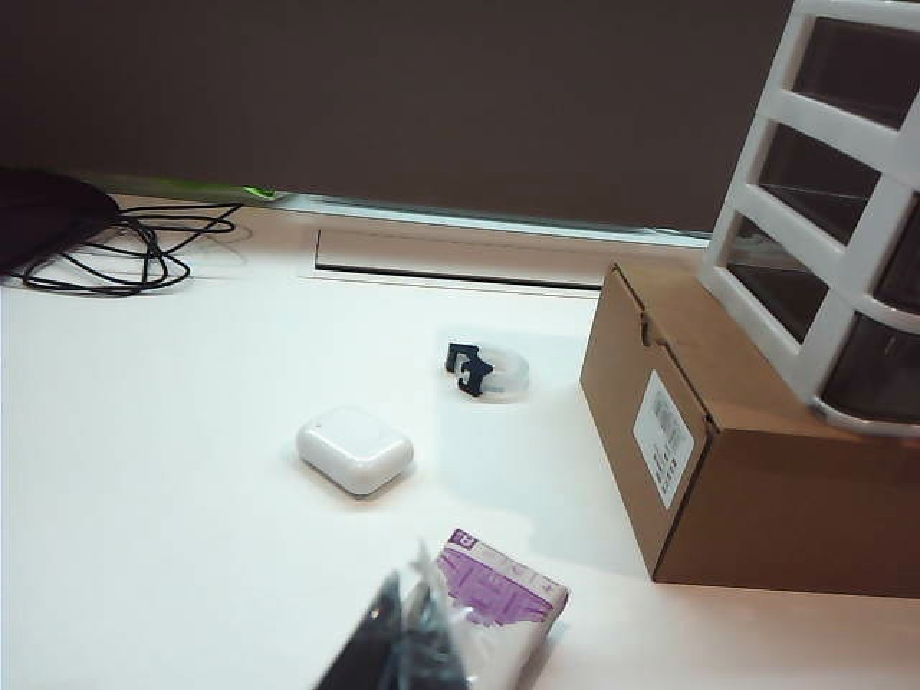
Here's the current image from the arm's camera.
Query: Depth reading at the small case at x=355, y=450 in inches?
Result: 12.7
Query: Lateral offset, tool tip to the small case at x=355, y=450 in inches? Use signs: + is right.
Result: -2.0
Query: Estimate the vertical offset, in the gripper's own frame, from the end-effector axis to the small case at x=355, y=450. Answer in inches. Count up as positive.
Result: -4.8
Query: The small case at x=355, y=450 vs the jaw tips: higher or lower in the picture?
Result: higher
